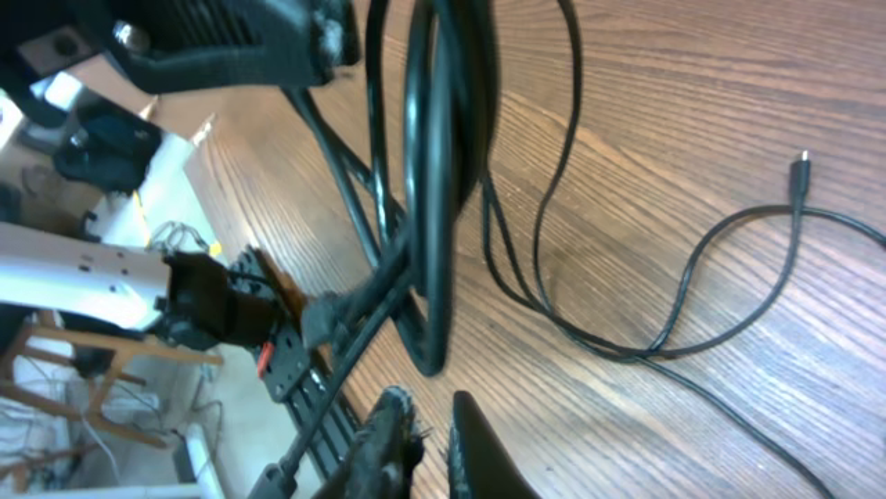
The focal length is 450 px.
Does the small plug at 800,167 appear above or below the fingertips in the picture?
Above.
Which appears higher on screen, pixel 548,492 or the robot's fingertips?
The robot's fingertips.
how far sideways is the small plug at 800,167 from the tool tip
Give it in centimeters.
26.2 centimeters to the right.
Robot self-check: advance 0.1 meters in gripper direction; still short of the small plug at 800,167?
Yes.
